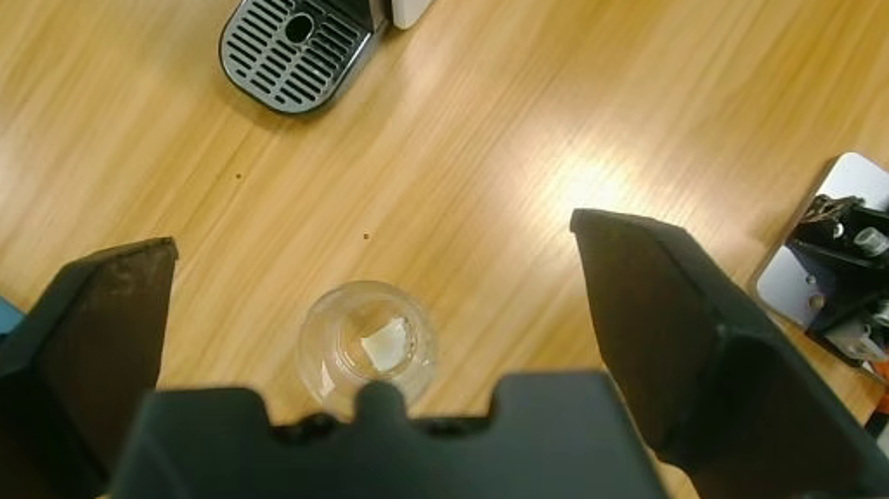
Width-wise, the slotted metal drip tray at (x=292, y=49) comes in at 0.08 metres.
From the viewpoint of this photo, the slotted metal drip tray at (x=292, y=49) is 0.33 metres away.
